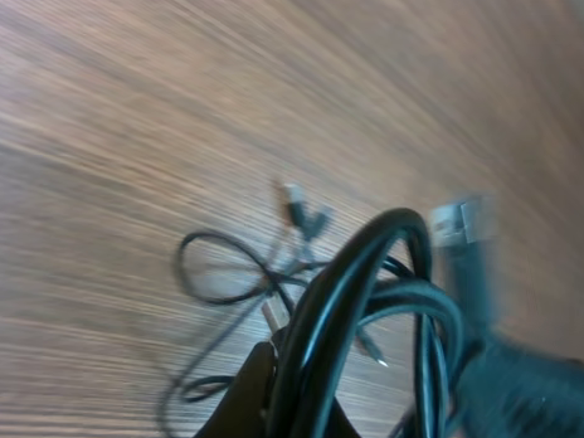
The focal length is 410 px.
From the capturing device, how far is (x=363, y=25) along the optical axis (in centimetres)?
31.1

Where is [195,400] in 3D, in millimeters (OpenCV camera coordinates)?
(-61, 115, 255)

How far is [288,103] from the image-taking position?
0.913 feet

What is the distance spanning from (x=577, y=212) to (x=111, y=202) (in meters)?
0.598

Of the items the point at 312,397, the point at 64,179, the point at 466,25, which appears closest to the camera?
the point at 312,397

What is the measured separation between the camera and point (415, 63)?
1.145 ft

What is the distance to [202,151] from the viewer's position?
0.245 metres

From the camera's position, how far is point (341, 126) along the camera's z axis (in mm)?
307

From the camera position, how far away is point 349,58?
30.5cm

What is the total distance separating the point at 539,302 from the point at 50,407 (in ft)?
1.767

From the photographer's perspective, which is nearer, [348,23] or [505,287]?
[348,23]

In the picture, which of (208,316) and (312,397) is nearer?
(312,397)

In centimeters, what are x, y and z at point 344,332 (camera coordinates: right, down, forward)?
(1.0, 2.1, 7.6)

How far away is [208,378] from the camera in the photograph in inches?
10.19

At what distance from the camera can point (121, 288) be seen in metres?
0.224

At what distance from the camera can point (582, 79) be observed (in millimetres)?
536

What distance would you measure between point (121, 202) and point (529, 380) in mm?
200

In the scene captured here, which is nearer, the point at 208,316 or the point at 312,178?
the point at 208,316

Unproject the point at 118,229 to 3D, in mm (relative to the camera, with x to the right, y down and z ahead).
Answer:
(-95, 6, 221)

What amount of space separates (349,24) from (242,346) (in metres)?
0.244

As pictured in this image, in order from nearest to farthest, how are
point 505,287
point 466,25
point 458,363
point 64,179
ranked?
point 458,363 → point 64,179 → point 466,25 → point 505,287

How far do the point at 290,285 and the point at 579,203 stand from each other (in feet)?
1.592

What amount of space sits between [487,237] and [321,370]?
418 mm
